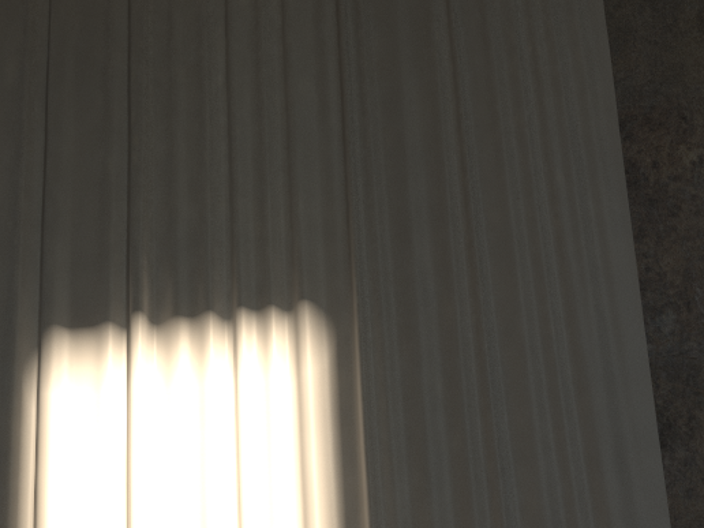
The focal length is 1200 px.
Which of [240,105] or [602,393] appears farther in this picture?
[240,105]

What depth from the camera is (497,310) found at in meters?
7.13

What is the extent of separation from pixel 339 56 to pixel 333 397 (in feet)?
7.53

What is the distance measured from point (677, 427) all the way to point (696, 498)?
0.42m

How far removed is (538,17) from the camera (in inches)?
312

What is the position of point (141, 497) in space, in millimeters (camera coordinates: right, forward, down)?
(-1216, 6772, 1332)

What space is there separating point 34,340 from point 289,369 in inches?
65.3

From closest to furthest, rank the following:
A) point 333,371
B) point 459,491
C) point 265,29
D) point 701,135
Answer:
point 459,491 < point 333,371 < point 701,135 < point 265,29

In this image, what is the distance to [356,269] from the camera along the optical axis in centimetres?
724

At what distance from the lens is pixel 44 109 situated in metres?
8.18

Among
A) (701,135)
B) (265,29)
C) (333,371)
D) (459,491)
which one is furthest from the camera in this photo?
(265,29)

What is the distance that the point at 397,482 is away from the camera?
22.0ft

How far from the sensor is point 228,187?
774 cm

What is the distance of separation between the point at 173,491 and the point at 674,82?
393 cm

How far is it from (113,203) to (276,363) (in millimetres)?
1566

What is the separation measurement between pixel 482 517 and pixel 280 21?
359 cm

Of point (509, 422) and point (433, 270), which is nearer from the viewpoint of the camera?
point (509, 422)

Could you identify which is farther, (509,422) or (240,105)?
(240,105)

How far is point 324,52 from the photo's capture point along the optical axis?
8.02 m

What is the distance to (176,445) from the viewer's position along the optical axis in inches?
274

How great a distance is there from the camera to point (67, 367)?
7.27m

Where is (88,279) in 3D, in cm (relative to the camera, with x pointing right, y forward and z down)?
(-165, 753, 9)

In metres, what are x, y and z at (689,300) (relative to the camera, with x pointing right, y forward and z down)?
(1.94, 7.14, 0.23)
